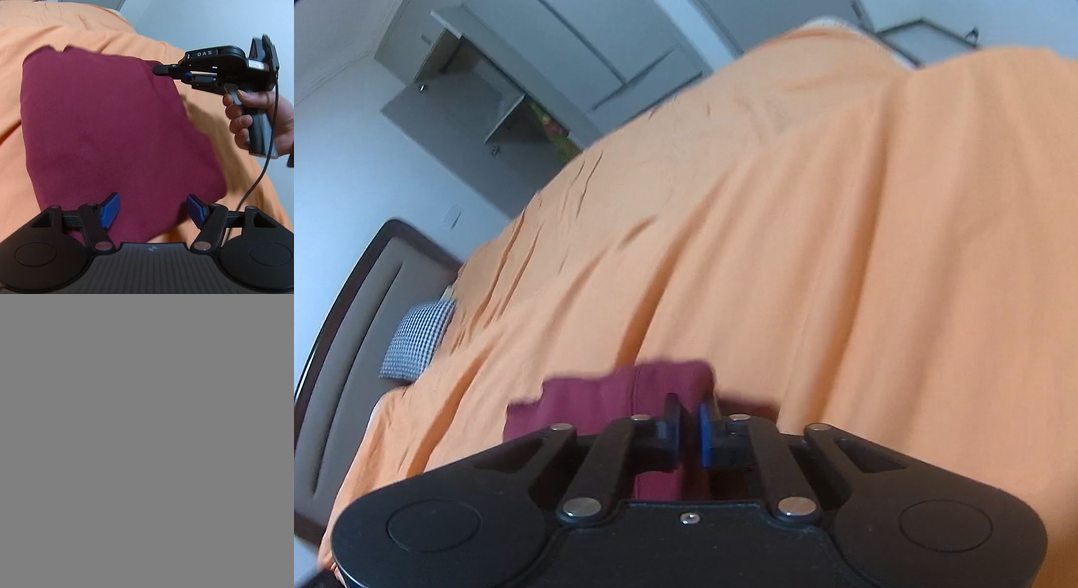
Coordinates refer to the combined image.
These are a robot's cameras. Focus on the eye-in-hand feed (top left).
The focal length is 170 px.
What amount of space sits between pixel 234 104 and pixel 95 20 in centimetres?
85.2

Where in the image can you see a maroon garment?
(106, 126)

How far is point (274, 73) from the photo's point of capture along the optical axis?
0.490ft

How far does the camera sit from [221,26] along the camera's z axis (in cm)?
110.0

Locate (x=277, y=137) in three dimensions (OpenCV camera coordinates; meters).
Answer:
(0.183, -0.017, 0.187)

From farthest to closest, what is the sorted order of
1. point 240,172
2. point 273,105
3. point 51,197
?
1. point 240,172
2. point 273,105
3. point 51,197

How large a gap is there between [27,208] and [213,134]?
0.354m

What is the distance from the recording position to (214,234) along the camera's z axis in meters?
0.065

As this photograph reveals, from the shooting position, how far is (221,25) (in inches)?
43.36

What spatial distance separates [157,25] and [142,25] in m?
0.360

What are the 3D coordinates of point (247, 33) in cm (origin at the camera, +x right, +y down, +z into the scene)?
(76.6, -91.0, 93.0)

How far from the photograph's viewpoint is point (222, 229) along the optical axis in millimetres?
69

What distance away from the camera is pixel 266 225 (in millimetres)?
67

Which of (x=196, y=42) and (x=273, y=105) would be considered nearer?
(x=273, y=105)

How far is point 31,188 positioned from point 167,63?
0.410 meters

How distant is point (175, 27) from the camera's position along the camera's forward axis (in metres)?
1.552

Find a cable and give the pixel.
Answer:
(263,173)

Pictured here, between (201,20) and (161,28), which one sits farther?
(161,28)

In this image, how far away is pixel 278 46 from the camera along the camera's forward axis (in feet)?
2.307
